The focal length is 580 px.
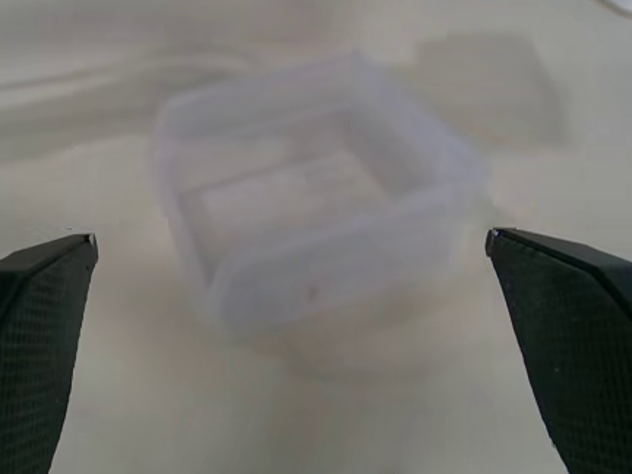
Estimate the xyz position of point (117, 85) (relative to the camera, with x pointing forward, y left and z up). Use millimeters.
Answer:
(320, 115, 88)

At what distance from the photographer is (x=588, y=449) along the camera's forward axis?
0.259 ft

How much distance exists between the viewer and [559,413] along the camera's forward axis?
0.086 meters

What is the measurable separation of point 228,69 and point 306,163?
10.0 centimetres

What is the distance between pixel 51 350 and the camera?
3.03 inches

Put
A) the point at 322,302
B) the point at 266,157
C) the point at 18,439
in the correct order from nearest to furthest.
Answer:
the point at 18,439 < the point at 322,302 < the point at 266,157

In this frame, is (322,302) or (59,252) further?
(322,302)

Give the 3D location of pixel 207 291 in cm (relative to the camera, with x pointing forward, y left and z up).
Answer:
(20.2, 3.9, -1.9)

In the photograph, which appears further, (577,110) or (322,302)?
(577,110)

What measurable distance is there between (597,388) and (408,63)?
0.269 metres

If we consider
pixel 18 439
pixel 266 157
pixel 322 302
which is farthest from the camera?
pixel 266 157

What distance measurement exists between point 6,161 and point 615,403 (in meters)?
0.281

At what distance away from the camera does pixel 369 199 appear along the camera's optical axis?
24.1cm

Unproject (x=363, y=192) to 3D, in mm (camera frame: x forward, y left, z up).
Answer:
(245, -19, 19)

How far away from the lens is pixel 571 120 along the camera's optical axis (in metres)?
0.276

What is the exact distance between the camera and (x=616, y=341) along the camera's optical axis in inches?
2.87

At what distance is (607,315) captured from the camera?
0.074m

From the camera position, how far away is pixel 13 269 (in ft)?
0.236

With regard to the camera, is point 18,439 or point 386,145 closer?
point 18,439

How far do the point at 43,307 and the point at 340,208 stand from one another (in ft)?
0.564

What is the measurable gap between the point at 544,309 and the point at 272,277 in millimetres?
125

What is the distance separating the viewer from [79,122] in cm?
29.4
